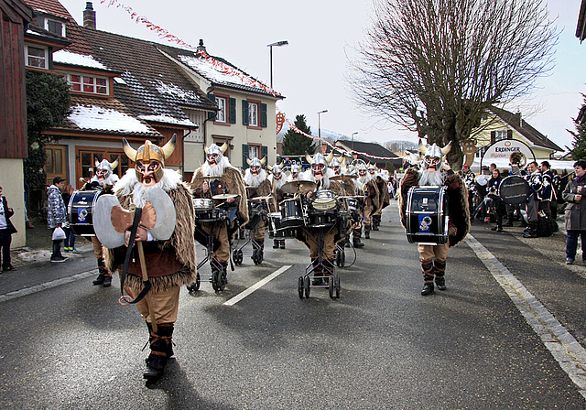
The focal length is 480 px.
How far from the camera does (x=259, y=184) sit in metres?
10.4

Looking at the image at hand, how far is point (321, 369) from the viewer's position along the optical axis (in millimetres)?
4059

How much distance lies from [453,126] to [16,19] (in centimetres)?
1717

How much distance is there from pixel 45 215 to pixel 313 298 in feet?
38.4

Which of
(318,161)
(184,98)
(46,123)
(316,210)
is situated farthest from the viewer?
(184,98)

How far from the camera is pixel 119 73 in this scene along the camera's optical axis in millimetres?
19188

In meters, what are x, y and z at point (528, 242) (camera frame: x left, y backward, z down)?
(-5.96, -12.01, 0.94)

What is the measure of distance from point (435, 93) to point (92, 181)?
16.3 metres

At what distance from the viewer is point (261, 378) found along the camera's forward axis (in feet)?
12.8

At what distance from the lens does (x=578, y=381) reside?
379 centimetres

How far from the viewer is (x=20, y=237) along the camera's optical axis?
10836mm

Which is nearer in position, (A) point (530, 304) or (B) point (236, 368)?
(B) point (236, 368)

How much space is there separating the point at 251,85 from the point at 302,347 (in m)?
26.6

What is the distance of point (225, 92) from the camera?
27.7 m

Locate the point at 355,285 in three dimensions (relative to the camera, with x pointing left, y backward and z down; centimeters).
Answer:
(-96, -730, 123)

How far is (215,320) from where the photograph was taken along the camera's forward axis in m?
5.42

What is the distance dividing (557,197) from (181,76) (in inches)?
811

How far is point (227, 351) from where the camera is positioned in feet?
14.7

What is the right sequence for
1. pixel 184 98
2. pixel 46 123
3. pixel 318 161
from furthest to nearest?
1. pixel 184 98
2. pixel 46 123
3. pixel 318 161

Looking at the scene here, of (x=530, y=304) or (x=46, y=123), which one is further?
(x=46, y=123)

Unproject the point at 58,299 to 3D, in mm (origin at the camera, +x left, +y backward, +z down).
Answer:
(3210, -6492, 1295)

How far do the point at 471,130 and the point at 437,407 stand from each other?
19.8m

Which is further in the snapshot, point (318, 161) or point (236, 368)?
point (318, 161)
